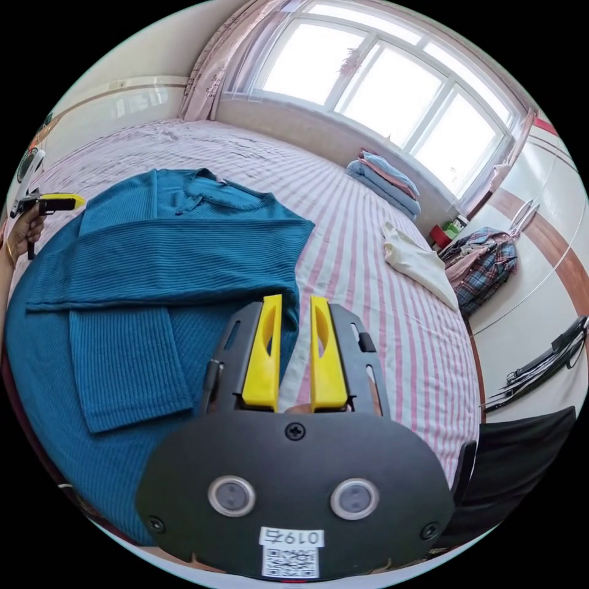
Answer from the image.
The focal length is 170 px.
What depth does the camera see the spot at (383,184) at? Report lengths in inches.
~44.8 inches
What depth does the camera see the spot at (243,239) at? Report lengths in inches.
~12.8 inches
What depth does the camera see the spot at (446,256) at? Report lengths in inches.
~50.7 inches
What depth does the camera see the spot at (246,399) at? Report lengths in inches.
~2.3 inches
